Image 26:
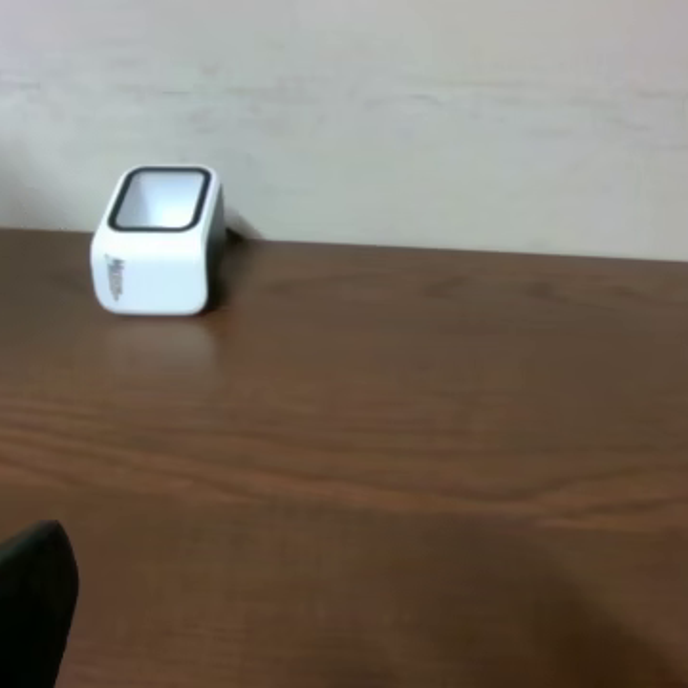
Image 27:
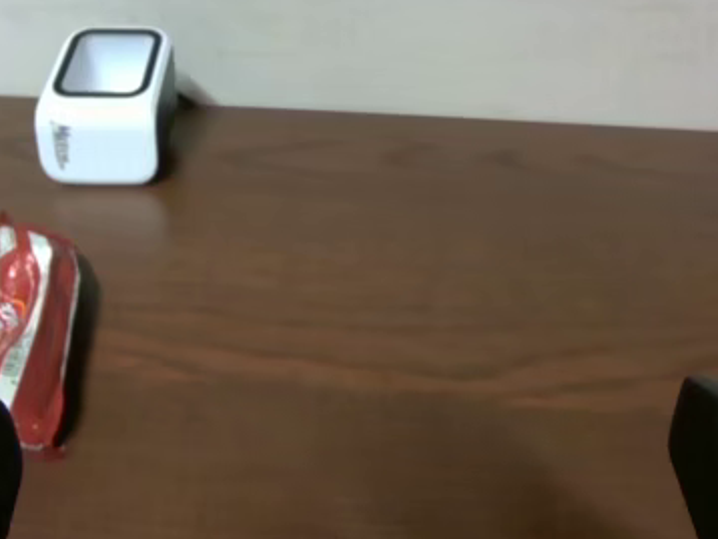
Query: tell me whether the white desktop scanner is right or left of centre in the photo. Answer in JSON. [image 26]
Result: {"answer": "left"}
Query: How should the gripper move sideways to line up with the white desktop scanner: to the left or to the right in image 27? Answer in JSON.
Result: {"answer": "left"}
